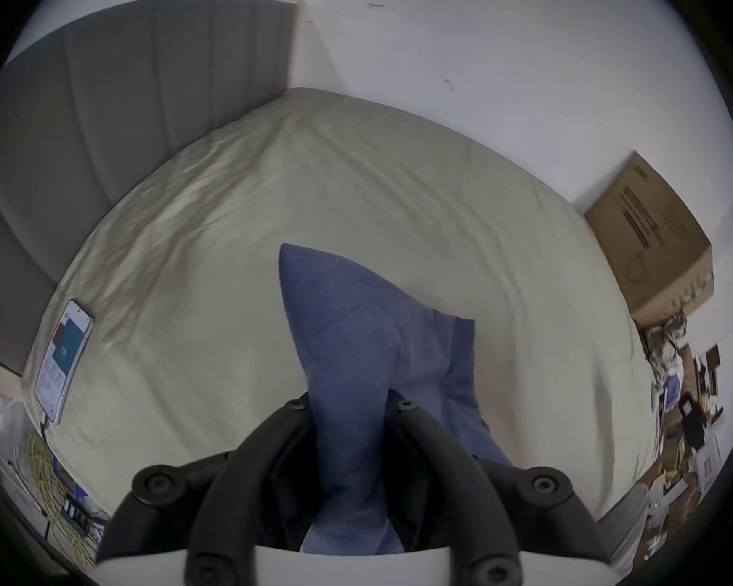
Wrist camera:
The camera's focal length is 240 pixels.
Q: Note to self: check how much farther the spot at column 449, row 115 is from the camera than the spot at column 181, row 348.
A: Roughly 21.3 inches farther from the camera.
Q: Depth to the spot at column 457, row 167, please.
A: Estimated at 21.2 inches.
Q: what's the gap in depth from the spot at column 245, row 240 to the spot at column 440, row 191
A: Approximately 6.8 inches.
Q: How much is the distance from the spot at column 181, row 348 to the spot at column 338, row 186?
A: I'd say 12.6 inches.
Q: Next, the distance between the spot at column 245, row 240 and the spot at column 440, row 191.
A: ~14.8 inches
